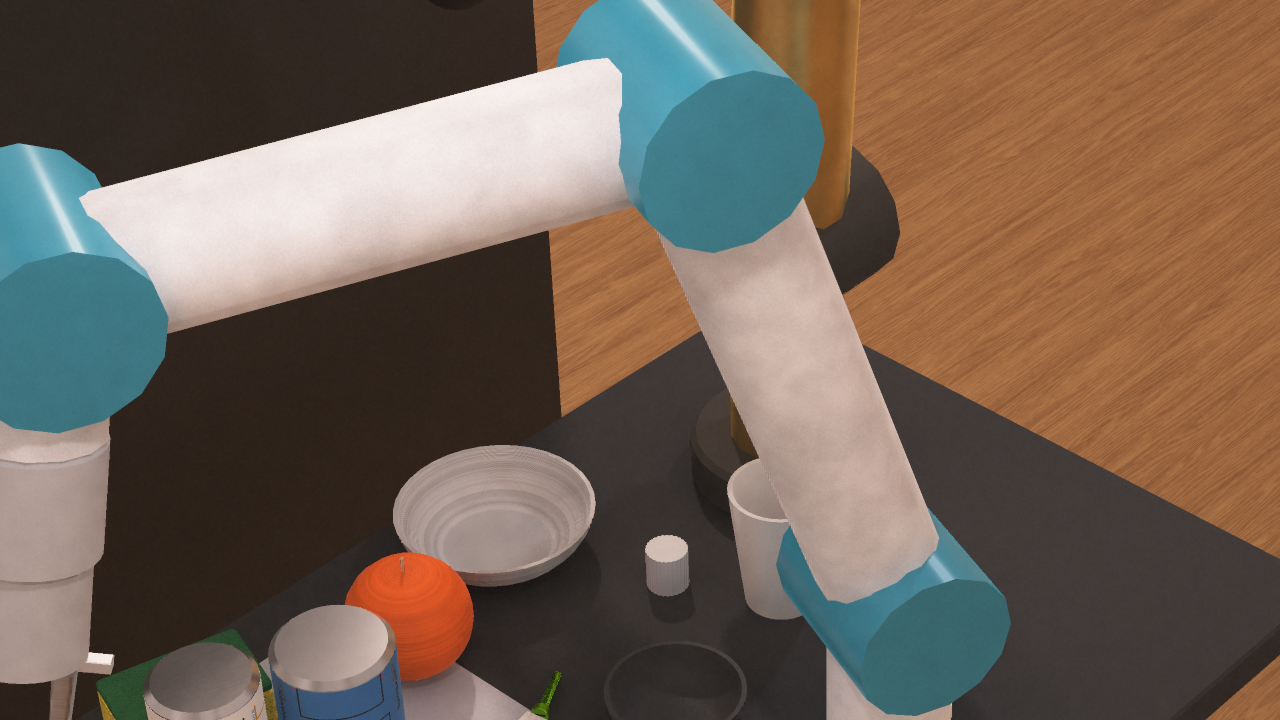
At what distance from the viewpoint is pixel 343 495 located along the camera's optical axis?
2.145 metres

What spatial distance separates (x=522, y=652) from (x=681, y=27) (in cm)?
61.1

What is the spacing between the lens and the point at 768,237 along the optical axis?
1.230 metres

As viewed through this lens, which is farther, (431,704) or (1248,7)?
(1248,7)

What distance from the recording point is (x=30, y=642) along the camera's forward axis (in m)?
1.212

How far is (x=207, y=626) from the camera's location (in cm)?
209.0

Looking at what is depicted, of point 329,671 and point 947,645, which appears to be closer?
point 947,645

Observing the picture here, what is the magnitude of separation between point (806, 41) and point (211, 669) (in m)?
0.507

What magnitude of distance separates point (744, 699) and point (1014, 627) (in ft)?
0.649

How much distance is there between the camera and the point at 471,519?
5.888 ft

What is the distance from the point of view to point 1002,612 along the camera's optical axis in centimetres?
141.6

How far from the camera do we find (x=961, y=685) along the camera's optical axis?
1434 mm

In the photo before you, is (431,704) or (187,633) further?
(187,633)

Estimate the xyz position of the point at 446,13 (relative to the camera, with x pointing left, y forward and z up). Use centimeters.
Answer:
(14.6, 200.8, 26.2)

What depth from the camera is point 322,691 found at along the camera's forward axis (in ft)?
4.959

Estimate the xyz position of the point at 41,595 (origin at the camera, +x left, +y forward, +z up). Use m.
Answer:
(0.271, 1.204, -0.107)

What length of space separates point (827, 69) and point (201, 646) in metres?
0.505
